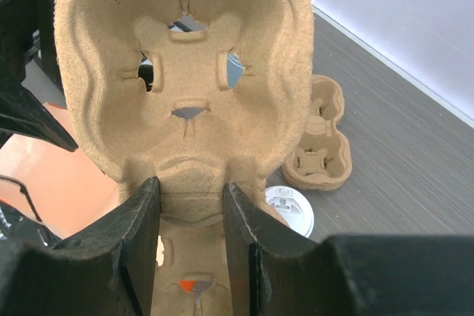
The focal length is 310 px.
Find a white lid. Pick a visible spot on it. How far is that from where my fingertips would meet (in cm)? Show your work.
Where the fingertips would meet: pixel (192, 186), depth ~ 14.9 cm
White lid: pixel (287, 200), depth ~ 43.9 cm
Ahead = object depth - fingertip depth = 43.9 - 14.9 = 29.0 cm
Right of the fingertips ~ 13.0 cm
Down from the fingertips ~ 5.5 cm
Distance = sqrt(ahead**2 + right**2 + down**2) = sqrt(29.0**2 + 13.0**2 + 5.5**2) = 32.3 cm
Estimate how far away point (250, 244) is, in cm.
7.6
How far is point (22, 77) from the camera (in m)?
0.284
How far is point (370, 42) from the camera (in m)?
0.704
